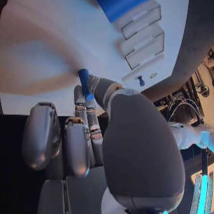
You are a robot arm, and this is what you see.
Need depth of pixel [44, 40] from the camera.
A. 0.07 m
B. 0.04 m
A
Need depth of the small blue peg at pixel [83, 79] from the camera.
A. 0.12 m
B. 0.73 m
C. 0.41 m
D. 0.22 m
A
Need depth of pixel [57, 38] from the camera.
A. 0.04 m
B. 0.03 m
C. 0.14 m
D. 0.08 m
D
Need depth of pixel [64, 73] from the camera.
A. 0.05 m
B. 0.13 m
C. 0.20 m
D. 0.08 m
B
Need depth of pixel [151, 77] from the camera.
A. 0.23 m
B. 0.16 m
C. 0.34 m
A
